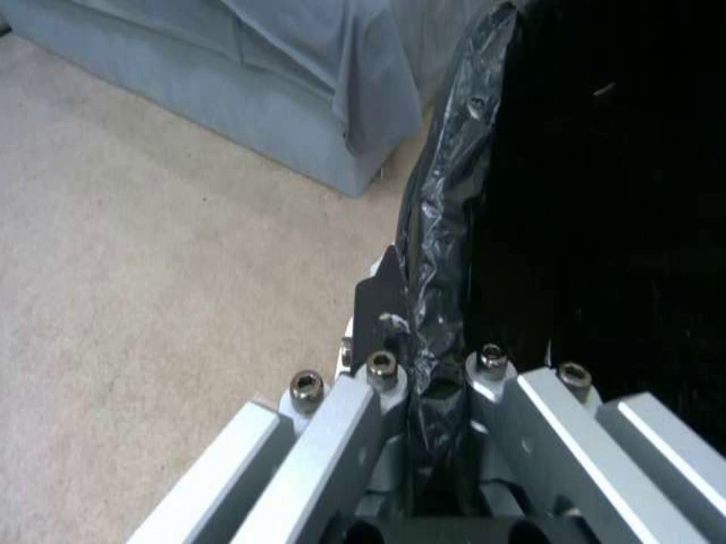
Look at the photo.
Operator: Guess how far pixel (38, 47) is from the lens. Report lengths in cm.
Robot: 117.2 cm.
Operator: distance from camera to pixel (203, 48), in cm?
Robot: 70.2 cm.
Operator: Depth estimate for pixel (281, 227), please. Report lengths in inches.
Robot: 27.3 in.
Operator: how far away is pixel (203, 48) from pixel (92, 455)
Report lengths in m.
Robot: 0.554 m.
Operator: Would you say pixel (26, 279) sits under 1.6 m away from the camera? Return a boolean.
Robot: True
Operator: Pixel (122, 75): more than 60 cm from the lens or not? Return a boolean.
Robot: True
